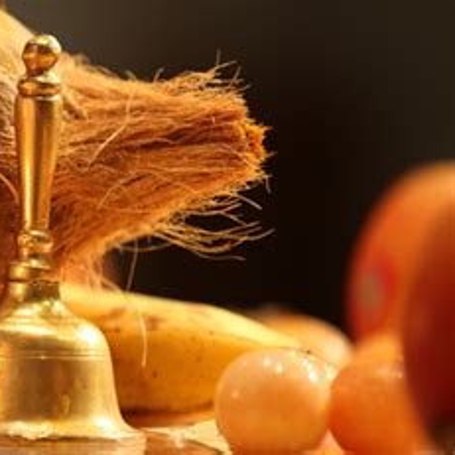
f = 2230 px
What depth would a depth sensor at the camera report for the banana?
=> 79 centimeters
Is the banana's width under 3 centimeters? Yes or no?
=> No
